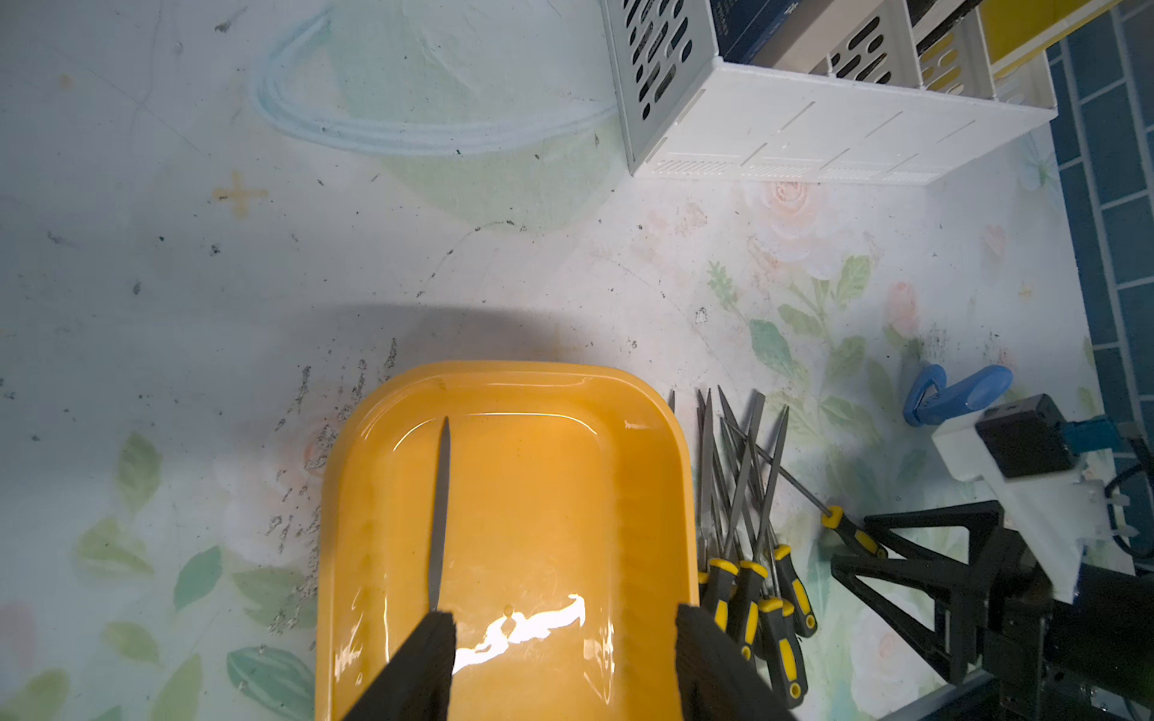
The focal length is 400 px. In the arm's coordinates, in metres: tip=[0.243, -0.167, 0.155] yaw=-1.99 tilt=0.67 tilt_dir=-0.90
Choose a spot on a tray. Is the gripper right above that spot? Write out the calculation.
Tray: at (571, 574)
Going straight down, the gripper lands at: (477, 512)
Gap right in the picture ≈ 0.056 m
Gap up in the picture ≈ -0.038 m
Picture right, in the arm's axes = (cos(yaw), sin(yaw)) = (cos(-1.99), sin(-1.99)) = (-0.407, -0.913)
Picture up, in the arm's axes = (-sin(yaw), cos(yaw)) = (0.913, -0.407)
Move = gap right × picture right + gap up × picture up = 0.056 × (-0.407, -0.913) + (-0.038) × (0.913, -0.407) = (-0.057, -0.036) m
Target = tip + move = (0.243, -0.167) + (-0.057, -0.036) = (0.186, -0.203) m
Distance to move = √((-0.057)² + (-0.036)²) = 0.067 m
Lined up (within 0.02 m)? 0.067 ≥ 0.02, so no
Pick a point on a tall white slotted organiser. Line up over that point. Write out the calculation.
Tall white slotted organiser: at (891, 116)
Going straight down, the gripper lands at: (477, 512)
Gap right in the picture ≈ 0.259 m
Gap up in the picture ≈ 0.238 m
Picture right, in the arm's axes = (cos(yaw), sin(yaw)) = (cos(-1.99), sin(-1.99)) = (-0.407, -0.913)
Picture up, in the arm's axes = (-sin(yaw), cos(yaw)) = (0.913, -0.407)
Move = gap right × picture right + gap up × picture up = 0.259 × (-0.407, -0.913) + 0.238 × (0.913, -0.407) = (0.112, -0.333) m
Target = tip + move = (0.243, -0.167) + (0.112, -0.333) = (0.355, -0.500) m
Distance to move = √(0.112² + (-0.333)²) = 0.351 m
Lined up before the move (within 0.02 m)? 0.351 ≥ 0.02, so no
